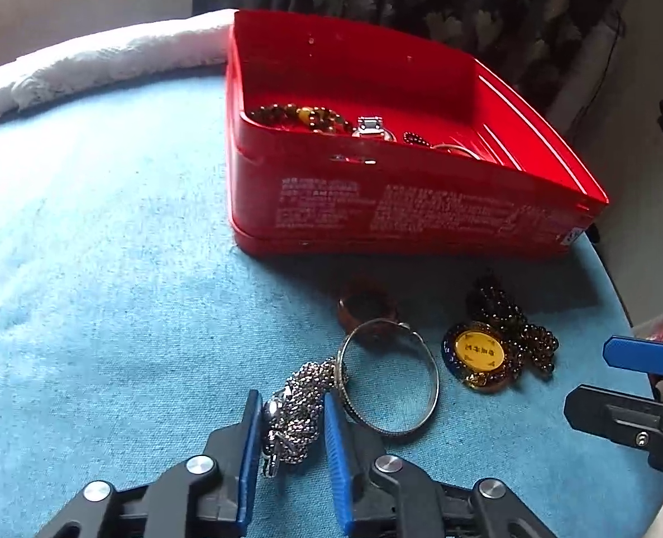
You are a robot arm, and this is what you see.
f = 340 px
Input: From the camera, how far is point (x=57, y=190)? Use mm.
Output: 155 millimetres
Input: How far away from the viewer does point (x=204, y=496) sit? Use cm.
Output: 6.2 centimetres
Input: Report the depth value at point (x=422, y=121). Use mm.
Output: 295 millimetres
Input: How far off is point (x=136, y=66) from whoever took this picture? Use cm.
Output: 23.9 centimetres
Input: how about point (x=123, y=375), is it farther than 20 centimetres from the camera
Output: no
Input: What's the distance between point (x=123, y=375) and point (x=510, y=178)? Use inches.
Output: 7.6 inches
